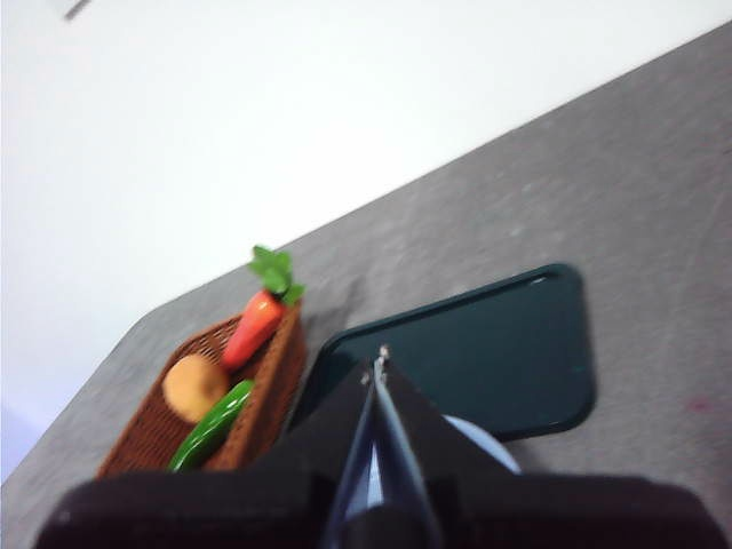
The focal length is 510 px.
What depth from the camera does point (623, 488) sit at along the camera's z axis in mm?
56

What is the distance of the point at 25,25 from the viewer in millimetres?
748

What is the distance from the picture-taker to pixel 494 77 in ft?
2.219

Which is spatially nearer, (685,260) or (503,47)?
(685,260)

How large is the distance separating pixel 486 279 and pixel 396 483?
39.5 centimetres

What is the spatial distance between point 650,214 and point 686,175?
0.050 meters

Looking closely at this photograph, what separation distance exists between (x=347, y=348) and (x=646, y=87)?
1.465 feet

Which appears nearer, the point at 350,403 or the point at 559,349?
the point at 350,403

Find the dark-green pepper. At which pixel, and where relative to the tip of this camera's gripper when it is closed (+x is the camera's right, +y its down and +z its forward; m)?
(214,427), offset (-0.151, 0.115, 0.361)

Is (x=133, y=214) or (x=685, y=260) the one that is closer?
(x=685, y=260)

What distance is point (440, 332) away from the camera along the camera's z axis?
45.5 centimetres

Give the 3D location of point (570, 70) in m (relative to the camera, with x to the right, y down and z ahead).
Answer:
(0.247, -0.257, 0.657)

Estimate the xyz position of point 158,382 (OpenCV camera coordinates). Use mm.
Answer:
(-237, 120, 567)

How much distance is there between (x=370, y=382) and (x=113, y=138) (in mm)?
866

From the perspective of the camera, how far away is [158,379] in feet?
1.871

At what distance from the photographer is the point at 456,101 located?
2.306ft

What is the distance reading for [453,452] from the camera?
8.5 centimetres

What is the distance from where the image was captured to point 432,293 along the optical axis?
1.685 feet
